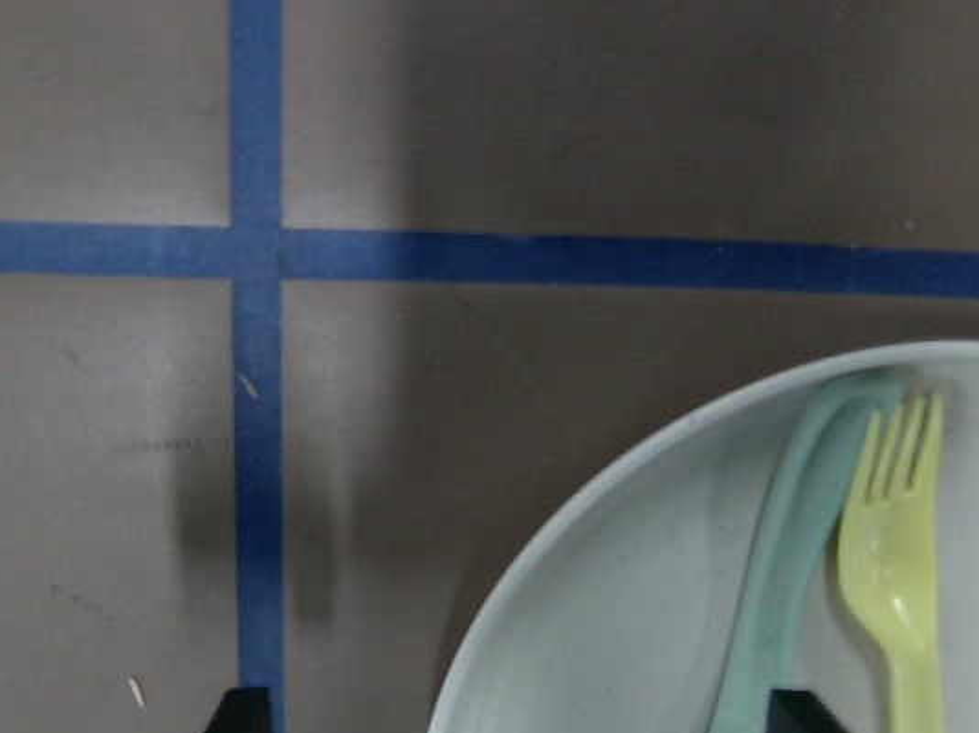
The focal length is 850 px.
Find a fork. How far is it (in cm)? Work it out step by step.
Position in the image: (888, 567)
Endpoints: (842, 594), (936, 592)
Apparent span = sqrt((936 - 842)**2 + (594 - 592)**2) = 94 px
Physical span ~ 2.1 cm
Distance = focal length * physical span / apparent span = 850 * 2.1 / 94 = 19.0 cm
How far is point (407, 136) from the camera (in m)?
0.167
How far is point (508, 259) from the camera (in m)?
0.174
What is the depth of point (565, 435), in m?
0.184
